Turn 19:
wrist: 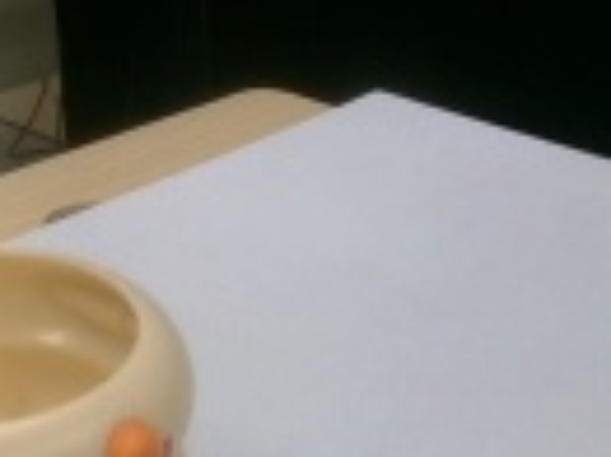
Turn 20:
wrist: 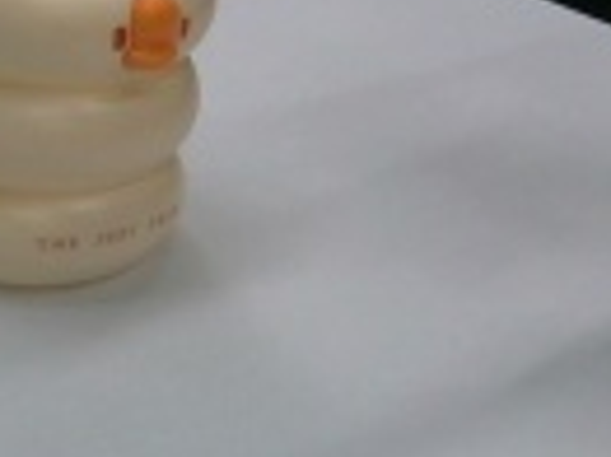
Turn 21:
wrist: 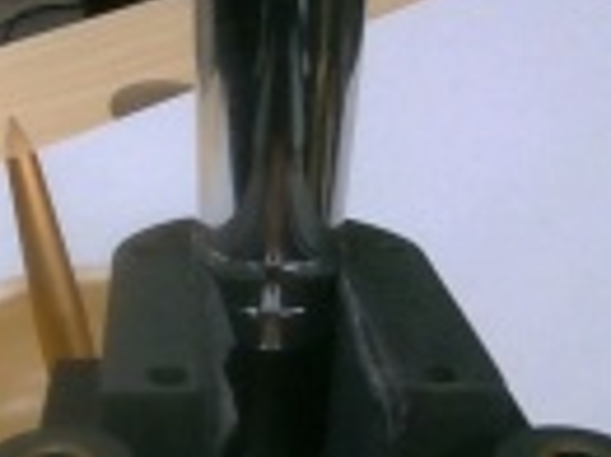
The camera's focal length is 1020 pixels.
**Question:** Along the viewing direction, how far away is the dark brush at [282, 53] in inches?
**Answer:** 3.4

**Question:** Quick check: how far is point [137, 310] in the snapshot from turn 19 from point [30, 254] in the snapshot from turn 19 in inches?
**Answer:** 1.7

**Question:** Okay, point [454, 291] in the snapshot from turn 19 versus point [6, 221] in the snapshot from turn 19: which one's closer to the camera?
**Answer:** point [454, 291] in the snapshot from turn 19

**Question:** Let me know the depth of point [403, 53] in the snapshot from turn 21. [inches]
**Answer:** 18.0

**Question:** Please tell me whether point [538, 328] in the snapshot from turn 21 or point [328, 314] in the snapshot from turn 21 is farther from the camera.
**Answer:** point [538, 328] in the snapshot from turn 21

